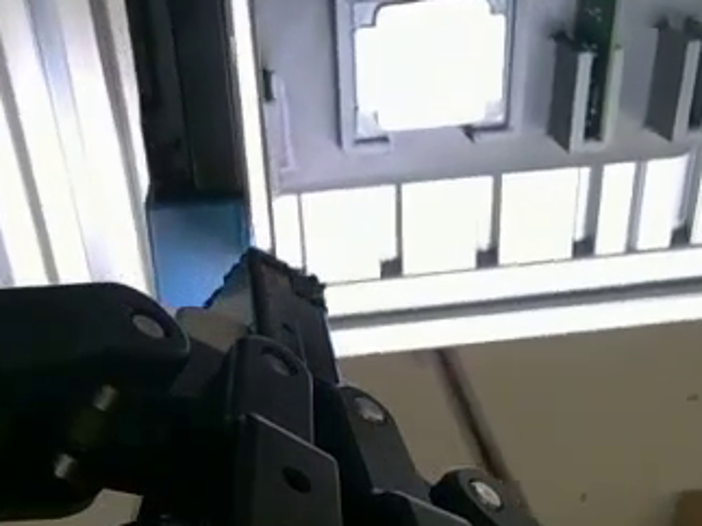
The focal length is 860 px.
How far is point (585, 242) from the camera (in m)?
0.348
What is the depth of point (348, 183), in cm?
32.5
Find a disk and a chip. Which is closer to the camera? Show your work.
Disk: at (194, 244), depth ≈ 17.2 cm
Chip: at (427, 61), depth ≈ 28.6 cm
Comparison: 17.2 < 28.6
Answer: disk
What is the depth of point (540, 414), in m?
1.178
